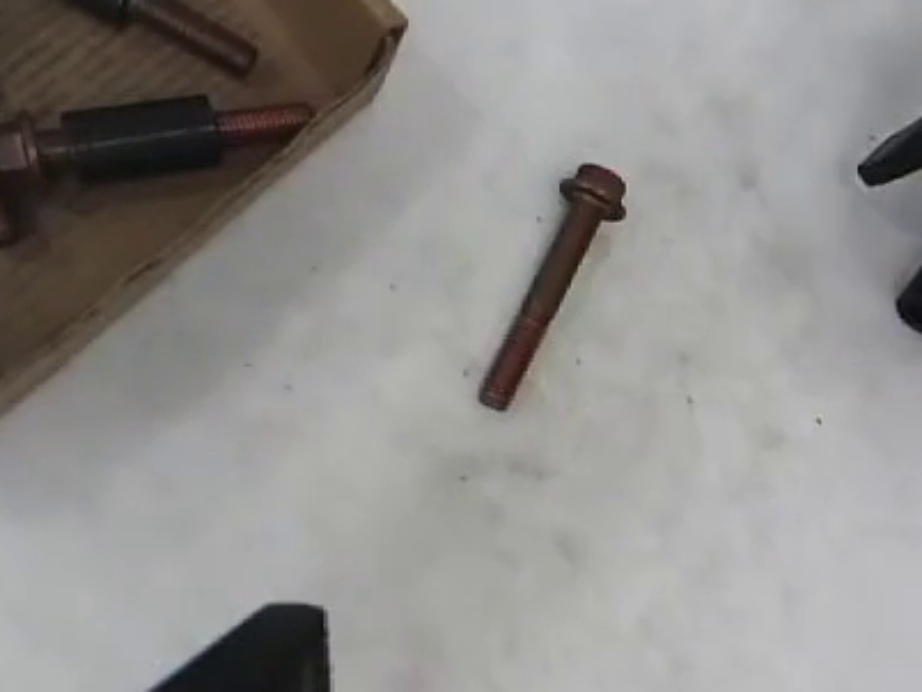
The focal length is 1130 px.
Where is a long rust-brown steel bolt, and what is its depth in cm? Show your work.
Position in the image: (595, 193)
Edges: (514, 400), (605, 170)
Size in pixels = √((605 − 514)² + (400 − 170)²) = 247 px
Physical size ≈ 6.9 cm
Depth = focal length × physical size ÷ size in pixels = 1130 × 6.9 ÷ 247 = 31.6 cm
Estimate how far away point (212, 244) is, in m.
0.291
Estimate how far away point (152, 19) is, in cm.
28.3
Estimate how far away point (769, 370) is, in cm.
34.2
